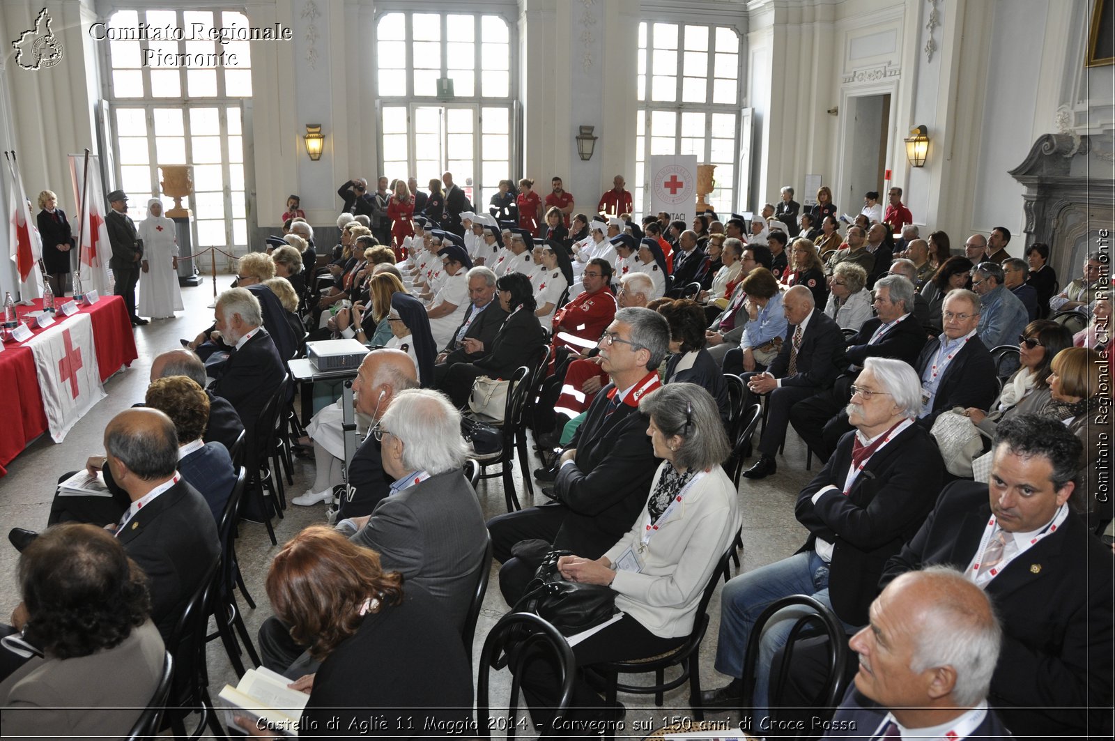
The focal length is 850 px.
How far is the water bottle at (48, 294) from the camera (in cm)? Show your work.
Edge pixels: (47, 280), (48, 312)
Real size ≈ 25.8 cm
Apparent size = √((48 − 47)² + (312 − 280)²) = 32 px
Distance from the camera = focal length × real size ÷ apparent size = 850 × 25.8 ÷ 32 = 685.3 cm
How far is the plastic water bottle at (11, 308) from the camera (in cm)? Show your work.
Edge pixels: (9, 293), (10, 329)
Real size ≈ 25.7 cm
Apparent size = √((10 − 9)² + (329 − 293)²) = 36 px
Distance from the camera = focal length × real size ÷ apparent size = 850 × 25.7 ÷ 36 = 606.8 cm
